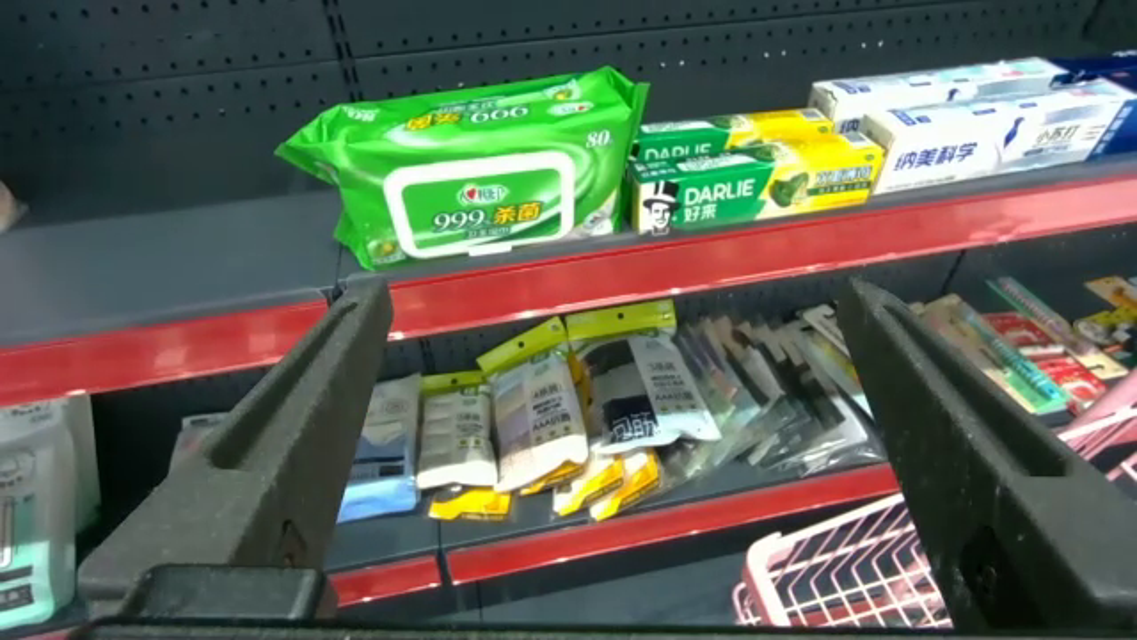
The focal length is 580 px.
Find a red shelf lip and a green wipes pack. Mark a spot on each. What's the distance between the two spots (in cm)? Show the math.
Red shelf lip: at (814, 242), depth ~ 46.4 cm
Green wipes pack: at (475, 171), depth ~ 35.5 cm
Offset across the image ~ 25.4 cm
Depth offset = 46.4 - 35.5 = 10.9 cm
Distance = sqrt(offset across the image**2 + depth offset**2) = sqrt(25.4**2 + 10.9**2) = 27.6 cm
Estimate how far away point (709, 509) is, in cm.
91.0
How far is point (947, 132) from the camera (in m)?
0.436
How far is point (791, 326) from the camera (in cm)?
107.7
